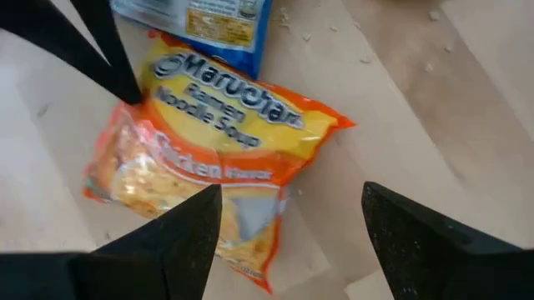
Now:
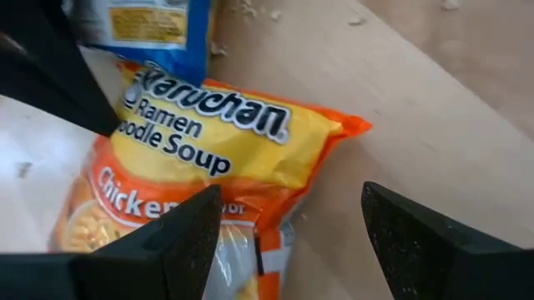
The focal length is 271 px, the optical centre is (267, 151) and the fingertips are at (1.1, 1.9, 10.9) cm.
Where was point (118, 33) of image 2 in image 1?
[190, 29]
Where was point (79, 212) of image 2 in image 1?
[134, 165]
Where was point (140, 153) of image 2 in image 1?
[194, 126]
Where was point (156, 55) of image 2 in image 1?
[224, 52]
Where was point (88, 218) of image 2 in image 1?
[145, 171]
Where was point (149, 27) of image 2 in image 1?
[222, 31]
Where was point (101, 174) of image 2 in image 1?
[154, 137]
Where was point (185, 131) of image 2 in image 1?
[232, 116]
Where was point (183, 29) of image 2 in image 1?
[251, 37]
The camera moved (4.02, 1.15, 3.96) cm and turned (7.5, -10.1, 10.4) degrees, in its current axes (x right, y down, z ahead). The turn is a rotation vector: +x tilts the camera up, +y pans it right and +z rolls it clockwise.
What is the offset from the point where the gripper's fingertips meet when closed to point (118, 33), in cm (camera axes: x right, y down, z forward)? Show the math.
In image 1: (190, 29)
Lens distortion: small
Without the rotation = (190, 29) rotated by (-7.5, 10.1, -10.4) degrees = (226, 83)
Parallax in x = 226 - 118 = 108 px
Pixels from centre = 226 - 267 = -41 px
Depth = (focal length * move right - pixels from centre * move ahead) / parallax = (271 * 4.02 - (-41) * 3.96) / 108 = (1089.42 - (-162.36)) / 108 = 1251.78 / 108 = 11.6 cm
Right of the camera = (x - centre x) * depth / focal length = (118 - 267) * 11.6 / 271 = -6.4 cm
Down from the camera = (y - centre y) * depth / focal length = (33 - 151) * 11.6 / 271 = -5.1 cm
Offset = (right, down, depth) - fingertips = (-6.4, -5.1, 11.6) - (1.1, 1.9, 10.9) = (-7.5, -7.0, 0.7) cm
Between the fingers? no
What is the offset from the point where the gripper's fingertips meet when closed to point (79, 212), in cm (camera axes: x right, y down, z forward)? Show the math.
In image 1: (134, 165)
Lens distortion: small
Without the rotation = (134, 165) rotated by (-7.5, 10.1, -10.4) degrees = (194, 217)
Parallax in x = 194 - 79 = 115 px
Pixels from centre = 194 - 267 = -73 px
Depth = (focal length * move right - pixels from centre * move ahead) / parallax = (271 * 4.02 - (-73) * 3.96) / 115 = (1089.42 - (-289.08)) / 115 = 1378.5 / 115 = 12.0 cm
Right of the camera = (x - centre x) * depth / focal length = (79 - 267) * 12.0 / 271 = -8.3 cm
Down from the camera = (y - centre y) * depth / focal length = (212 - 151) * 12.0 / 271 = 2.7 cm
Offset = (right, down, depth) - fingertips = (-8.3, 2.7, 12.0) - (1.1, 1.9, 10.9) = (-9.4, 0.8, 1.1) cm
Between the fingers? no
